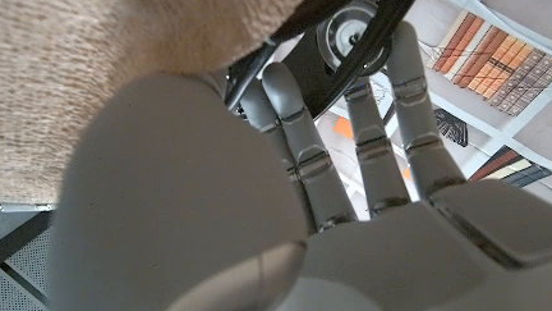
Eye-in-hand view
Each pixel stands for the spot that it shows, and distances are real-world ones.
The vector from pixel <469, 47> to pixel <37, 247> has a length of 161 cm.
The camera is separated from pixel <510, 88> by 48 cm.
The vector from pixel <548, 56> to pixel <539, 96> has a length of 6 cm.
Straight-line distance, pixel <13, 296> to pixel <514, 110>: 164 cm.
